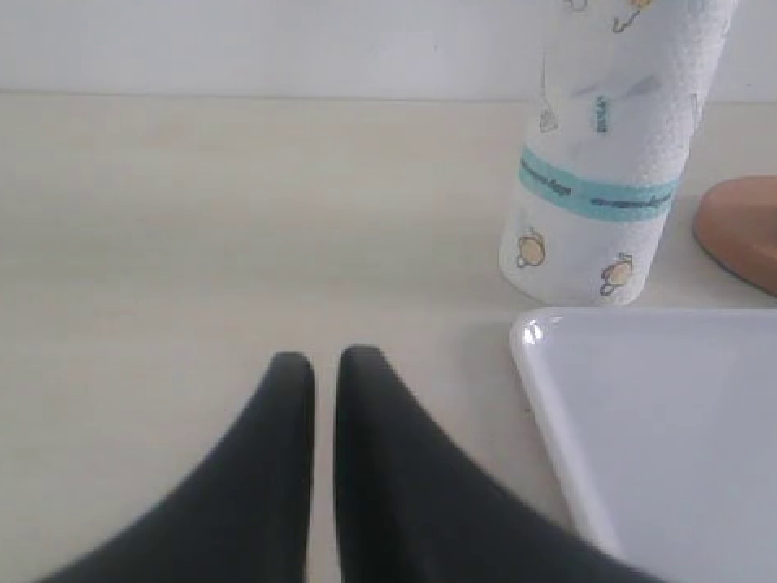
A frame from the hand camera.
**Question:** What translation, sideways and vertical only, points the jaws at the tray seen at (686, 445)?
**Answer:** Right: 15.5 cm, then down: 13.9 cm

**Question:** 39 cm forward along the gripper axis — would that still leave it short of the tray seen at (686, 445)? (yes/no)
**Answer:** No

